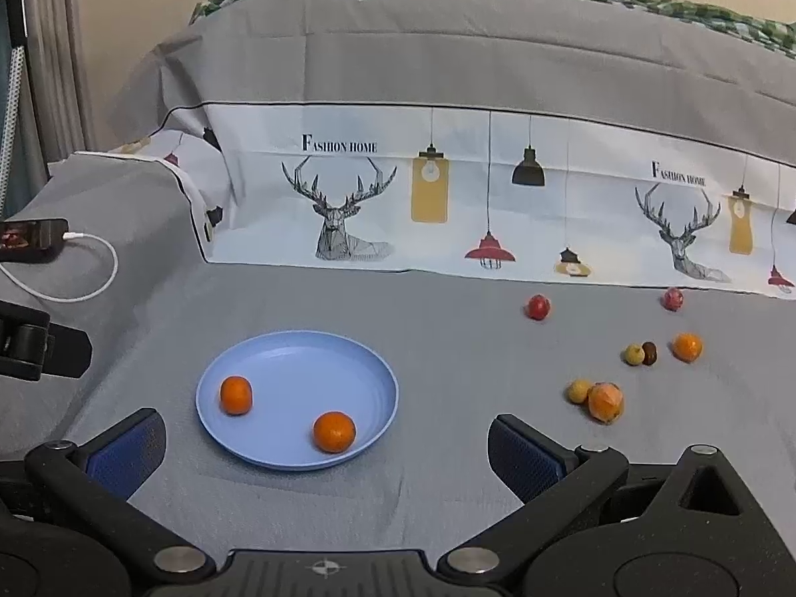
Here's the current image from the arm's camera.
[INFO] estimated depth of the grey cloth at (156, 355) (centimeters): 56
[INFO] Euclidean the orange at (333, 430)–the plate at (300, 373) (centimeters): 11
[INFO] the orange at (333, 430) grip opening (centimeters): 4
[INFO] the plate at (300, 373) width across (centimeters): 19
